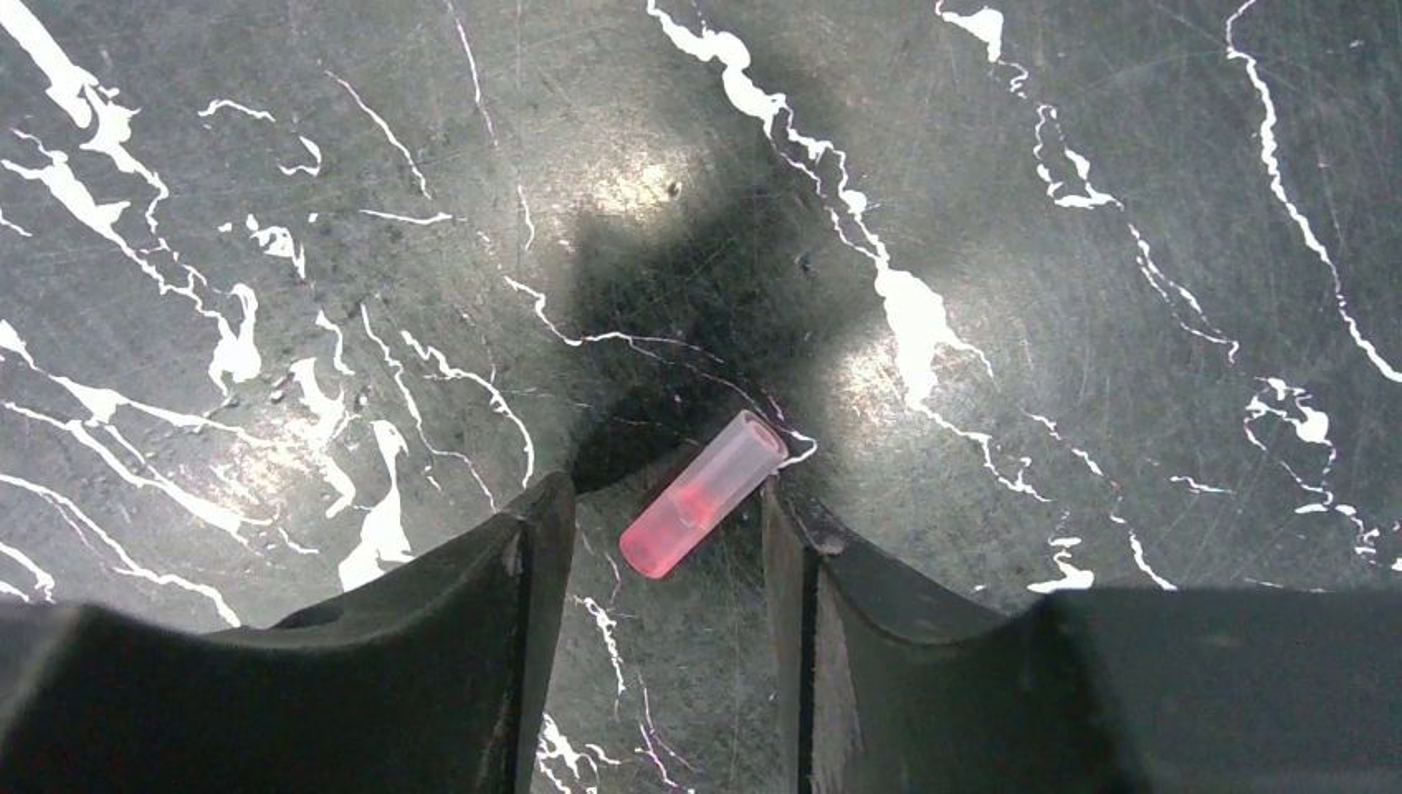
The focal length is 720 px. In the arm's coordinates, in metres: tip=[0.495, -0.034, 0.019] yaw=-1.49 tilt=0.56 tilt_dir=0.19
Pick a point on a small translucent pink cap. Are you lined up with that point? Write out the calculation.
Small translucent pink cap: at (746, 454)
Where the gripper would land: (664, 489)
Error right in the image ≈ 0.017 m
Error up in the image ≈ 0.010 m
Image right, in the arm's axes = (cos(yaw), sin(yaw)) = (cos(-1.49), sin(-1.49)) = (0.081, -0.997)
Image up, in the arm's axes = (-sin(yaw), cos(yaw)) = (0.997, 0.081)
Move = error right · image right + error up · image up = 0.017 · (0.081, -0.997) + 0.010 · (0.997, 0.081) = (0.011, -0.016) m
New position = tip + move = (0.495, -0.034) + (0.011, -0.016) = (0.506, -0.050) m
Length of the move = √(0.011² + (-0.016)²) = 0.019 m
Lined up (within 0.02 m)? 0.019 < 0.02, so yes
